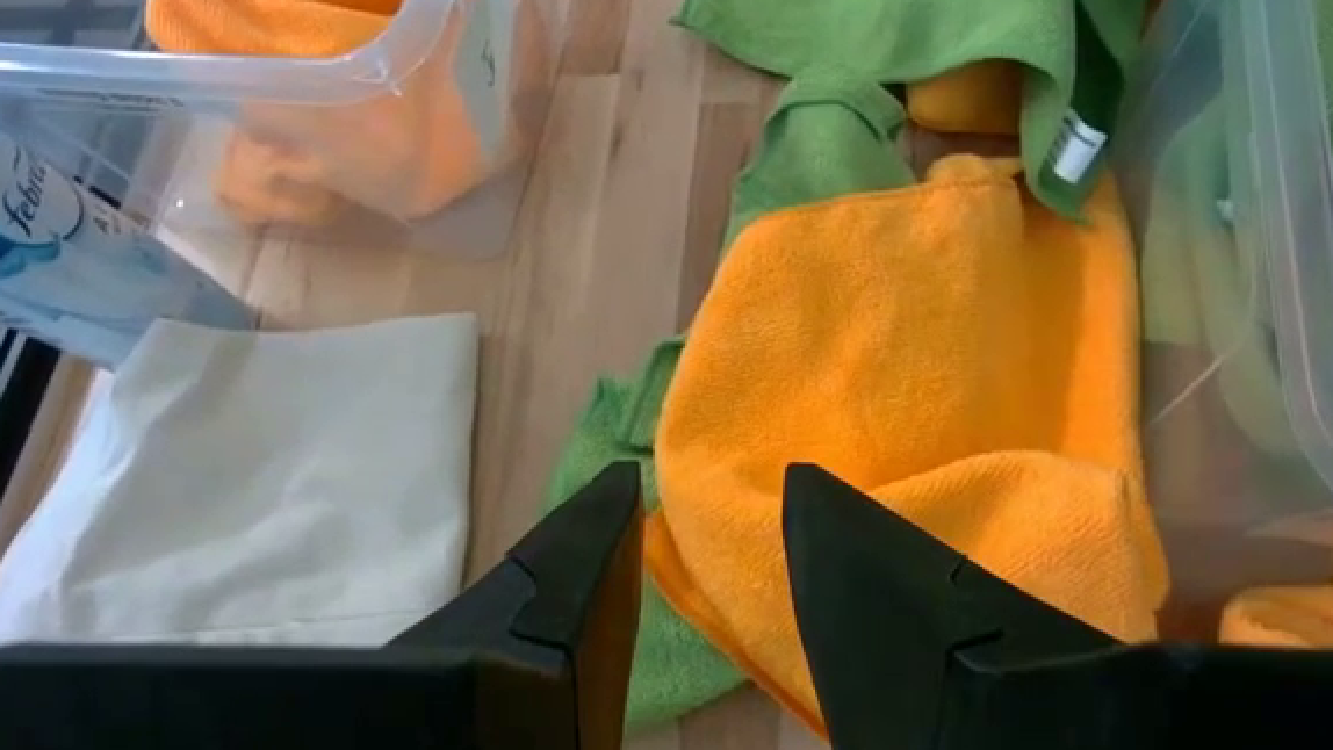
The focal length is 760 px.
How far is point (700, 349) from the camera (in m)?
0.284
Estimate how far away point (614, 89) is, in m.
0.398
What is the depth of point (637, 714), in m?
0.277
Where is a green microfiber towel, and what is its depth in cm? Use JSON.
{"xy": [825, 156], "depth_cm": 30.7}
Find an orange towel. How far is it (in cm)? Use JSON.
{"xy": [913, 342], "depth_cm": 27.3}
